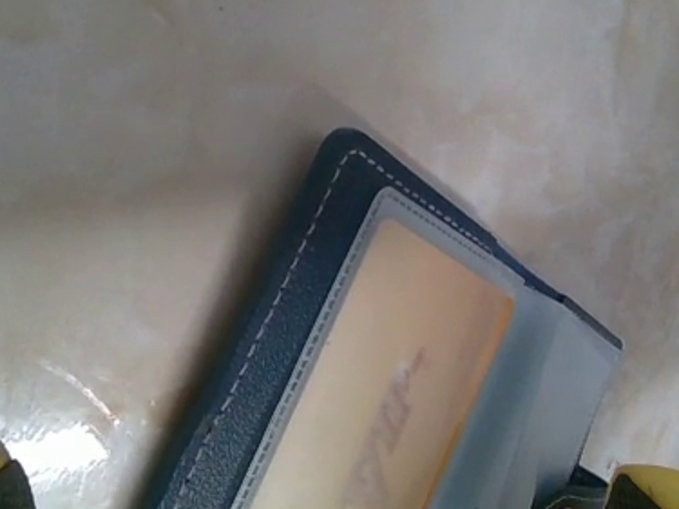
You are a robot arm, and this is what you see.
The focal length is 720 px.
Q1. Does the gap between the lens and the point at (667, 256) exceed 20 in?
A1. No

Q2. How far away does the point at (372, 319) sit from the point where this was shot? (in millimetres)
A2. 125 mm

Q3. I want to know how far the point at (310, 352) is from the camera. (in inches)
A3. 4.6 in

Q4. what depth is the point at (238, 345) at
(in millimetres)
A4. 108 mm

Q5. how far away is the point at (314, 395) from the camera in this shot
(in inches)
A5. 4.7 in

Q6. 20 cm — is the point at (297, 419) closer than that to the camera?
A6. Yes

